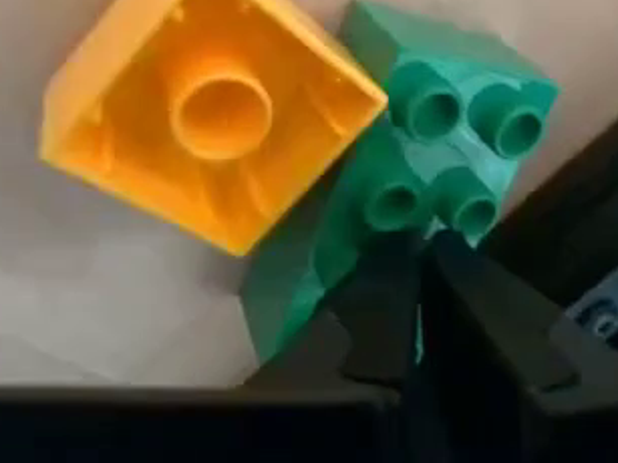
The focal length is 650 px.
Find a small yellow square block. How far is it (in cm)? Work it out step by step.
Pixel: (210, 97)
Endpoints: (99, 22), (302, 194)
Span in pixels = sqrt((302 - 99)^2 + (194 - 22)^2) = 266 px
Physical span ≈ 3.5 cm
Distance = focal length * physical span / span in pixels = 650 * 3.5 / 266 = 8.6 cm
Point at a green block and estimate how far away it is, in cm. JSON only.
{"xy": [421, 178], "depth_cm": 9.7}
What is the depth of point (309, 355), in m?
0.063
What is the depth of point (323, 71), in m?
0.086
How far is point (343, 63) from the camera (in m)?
0.082
